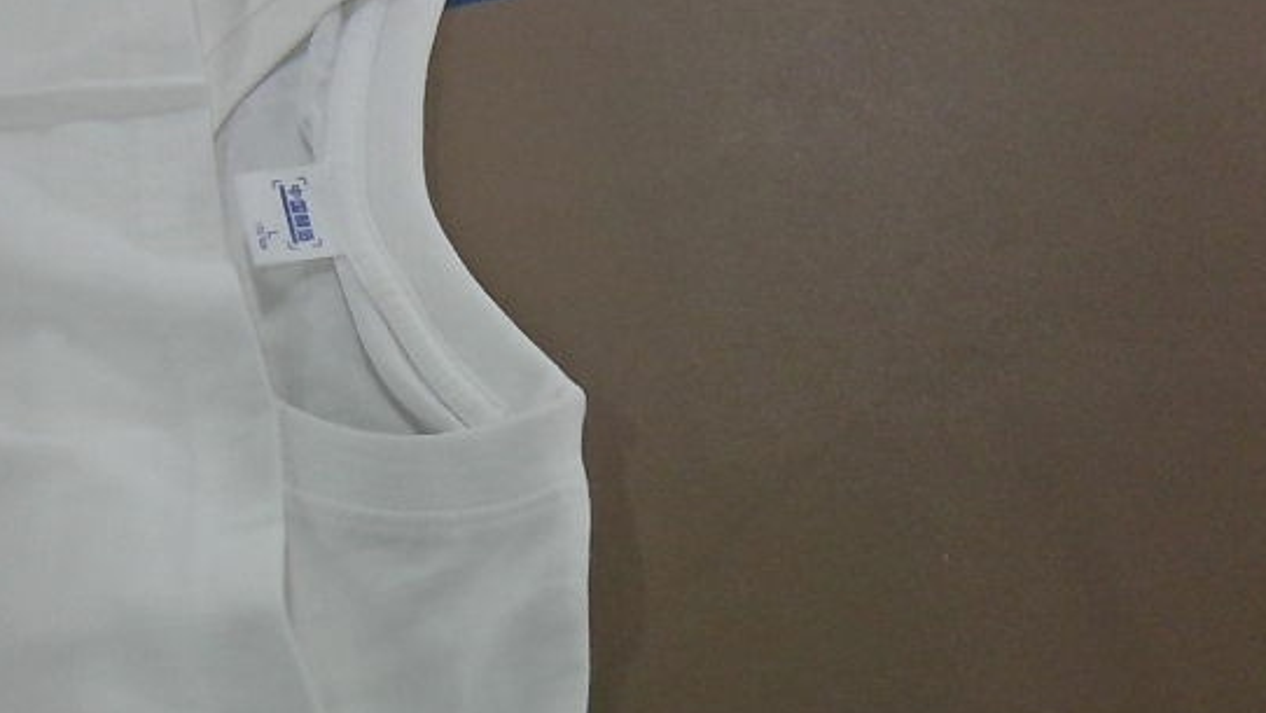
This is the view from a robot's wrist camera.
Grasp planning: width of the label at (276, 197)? ~2.3 centimetres.
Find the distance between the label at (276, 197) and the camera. ~30.9 centimetres.
